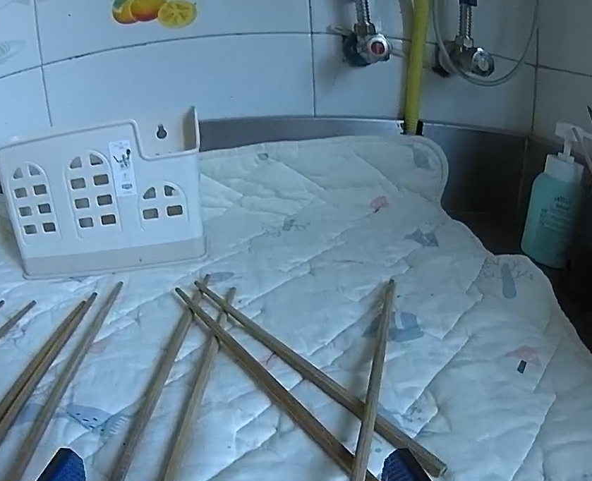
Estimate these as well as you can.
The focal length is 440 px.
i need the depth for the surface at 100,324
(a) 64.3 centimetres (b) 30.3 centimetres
(b) 30.3 centimetres
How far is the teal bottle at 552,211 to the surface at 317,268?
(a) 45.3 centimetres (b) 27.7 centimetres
(b) 27.7 centimetres
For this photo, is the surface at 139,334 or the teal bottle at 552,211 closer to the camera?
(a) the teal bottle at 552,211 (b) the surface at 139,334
(b) the surface at 139,334
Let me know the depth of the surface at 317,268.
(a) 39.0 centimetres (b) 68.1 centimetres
(a) 39.0 centimetres
